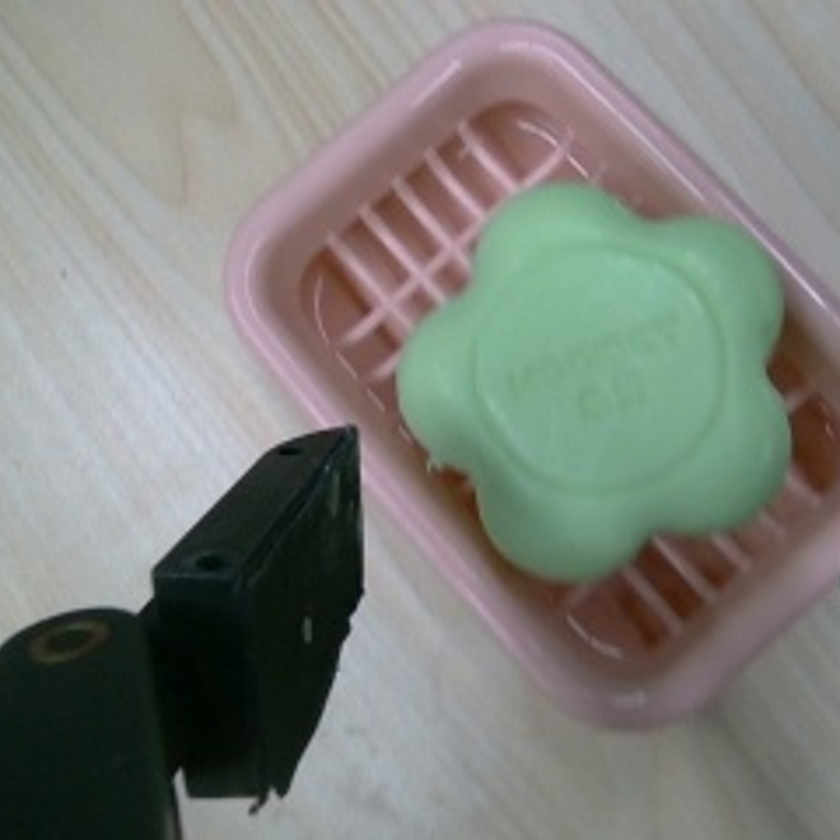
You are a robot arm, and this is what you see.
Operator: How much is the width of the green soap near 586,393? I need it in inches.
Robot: Roughly 2.3 in.
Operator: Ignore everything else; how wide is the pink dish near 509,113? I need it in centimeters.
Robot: Roughly 8.4 cm.
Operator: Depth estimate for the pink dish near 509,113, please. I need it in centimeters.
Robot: Roughly 15.0 cm.
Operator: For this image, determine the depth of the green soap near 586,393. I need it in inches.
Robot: Roughly 4.6 in.
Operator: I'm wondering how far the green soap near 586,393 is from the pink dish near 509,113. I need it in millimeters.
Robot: Roughly 68 mm.
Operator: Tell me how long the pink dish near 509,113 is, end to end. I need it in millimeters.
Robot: Roughly 119 mm.
